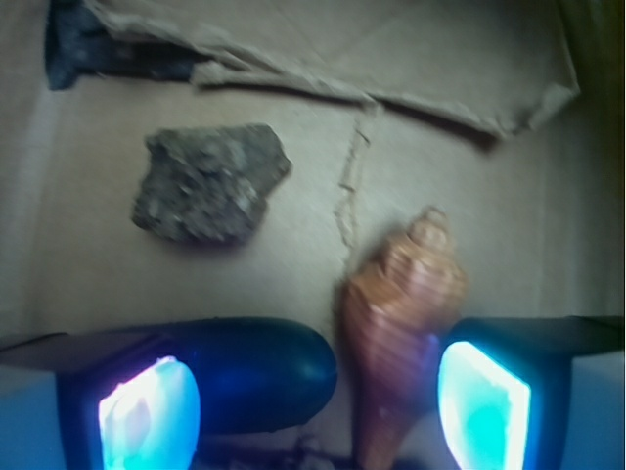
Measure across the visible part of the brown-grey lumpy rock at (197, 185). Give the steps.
True span ≈ 3.5 cm
Edge pixels: (140, 185), (278, 185)
Apparent span = 278 - 140 = 138 px
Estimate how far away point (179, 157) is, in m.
0.068
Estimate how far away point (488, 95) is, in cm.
9.4
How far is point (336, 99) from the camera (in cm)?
9.7
